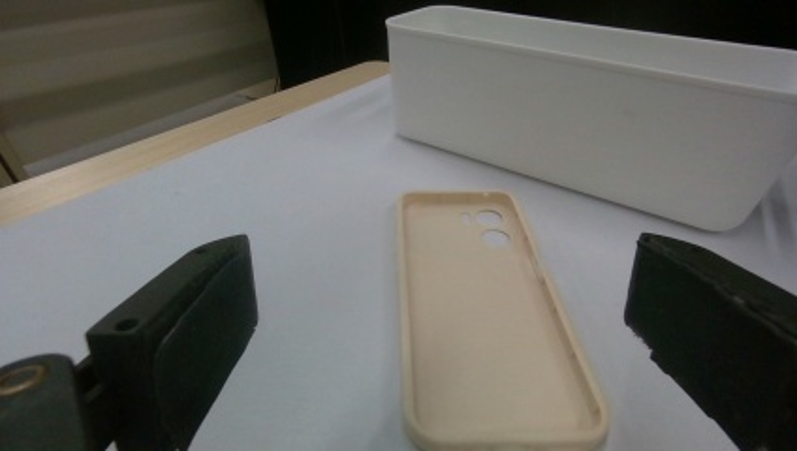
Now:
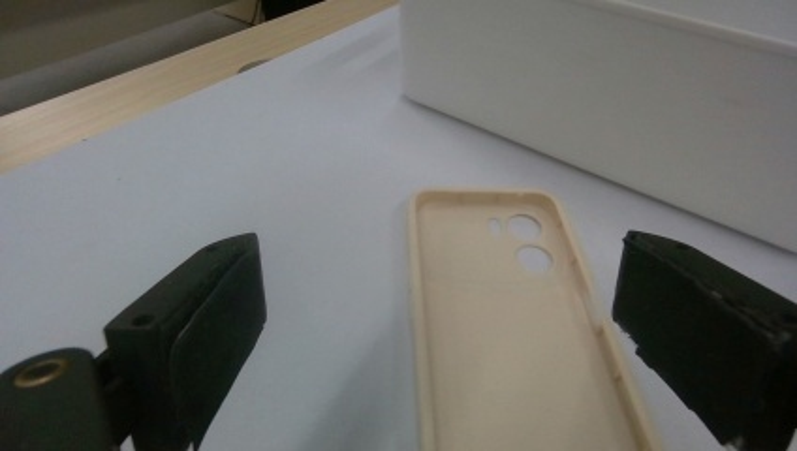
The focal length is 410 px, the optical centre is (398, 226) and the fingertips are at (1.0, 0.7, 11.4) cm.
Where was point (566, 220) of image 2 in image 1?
[521, 211]
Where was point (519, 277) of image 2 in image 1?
[483, 250]
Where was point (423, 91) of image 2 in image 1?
[411, 127]
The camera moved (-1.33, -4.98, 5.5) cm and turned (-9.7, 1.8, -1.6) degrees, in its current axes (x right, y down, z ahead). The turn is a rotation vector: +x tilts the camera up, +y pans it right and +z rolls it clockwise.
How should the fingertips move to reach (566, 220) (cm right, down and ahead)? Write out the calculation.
Same point in image 1: (521, 211)
Lens distortion: small
With the camera's turn undone = (521, 211) rotated by (9.7, -1.8, 1.6) degrees = (511, 144)
Parallax in y = 144 - 220 = -76 px
Pixels from centre = 144 - 226 = -82 px
Depth = (focal length × move down - pixels from centre × move ahead) / parallax = (410 × (-4.98) - (-82) × 5.5) / (-76) = (-2041.8 - (-451)) / (-76) = -1590.8 / (-76) = 20.9 cm
Right of the camera = (x - centre x) × depth / focal length = (566 - 398) × 20.9 / 410 = 8.6 cm
Down from the camera = (y - centre y) × depth / focal length = (220 - 226) × 20.9 / 410 = -0.3 cm
From the fingertips = (right, down, depth) - fingertips = (8.6, -0.3, 20.9) - (1.0, 0.7, 11.4) = (7.6, -1.0, 9.5) cm
If I closed now, would that point be between the fingertips? no
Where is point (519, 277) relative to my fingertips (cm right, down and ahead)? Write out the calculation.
Same point in image 1: (483, 250)
Lens distortion: small
With the camera's turn undone = (483, 250) rotated by (9.7, -1.8, 1.6) degrees = (470, 183)
Parallax in y = 183 - 277 = -94 px
Pixels from centre = 183 - 226 = -43 px
Depth = (focal length × move down - pixels from centre × move ahead) / parallax = (410 × (-4.98) - (-43) × 5.5) / (-94) = (-2041.8 - (-236.5)) / (-94) = -1805.3 / (-94) = 19.2 cm
Right of the camera = (x - centre x) × depth / focal length = (519 - 398) × 19.2 / 410 = 5.7 cm
Down from the camera = (y - centre y) × depth / focal length = (277 - 226) × 19.2 / 410 = 2.4 cm
From the fingertips = (right, down, depth) - fingertips = (5.7, 2.4, 19.2) - (1.0, 0.7, 11.4) = (4.7, 1.7, 7.8) cm
If I closed now, would that point be between the fingertips? no
